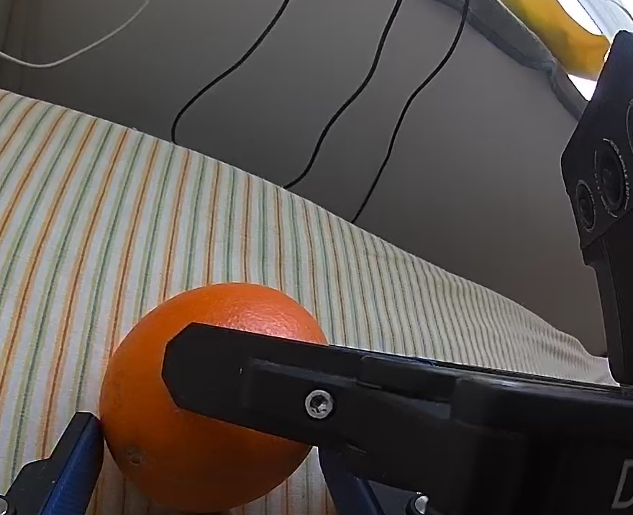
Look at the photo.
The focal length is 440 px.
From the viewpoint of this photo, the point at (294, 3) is 12.6in away.
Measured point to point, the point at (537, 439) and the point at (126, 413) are 3.4in apart.
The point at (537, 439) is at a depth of 1.7in.
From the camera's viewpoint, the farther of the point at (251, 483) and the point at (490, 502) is the point at (251, 483).
